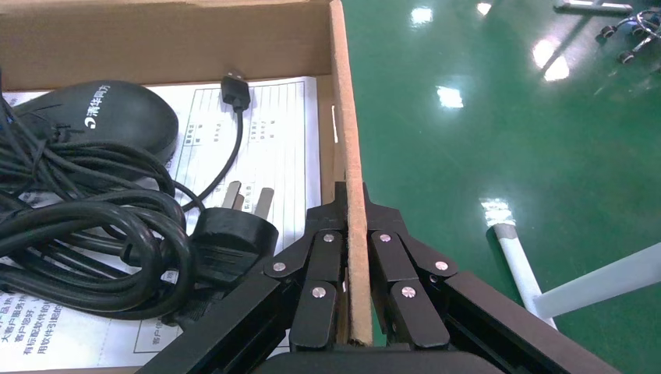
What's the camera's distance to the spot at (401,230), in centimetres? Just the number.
11.7
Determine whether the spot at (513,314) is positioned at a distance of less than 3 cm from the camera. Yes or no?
no
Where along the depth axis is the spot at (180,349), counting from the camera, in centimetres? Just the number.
7.1
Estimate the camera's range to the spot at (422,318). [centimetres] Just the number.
7.7
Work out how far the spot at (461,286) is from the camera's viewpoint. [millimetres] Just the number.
89
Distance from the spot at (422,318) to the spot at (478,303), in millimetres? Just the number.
17
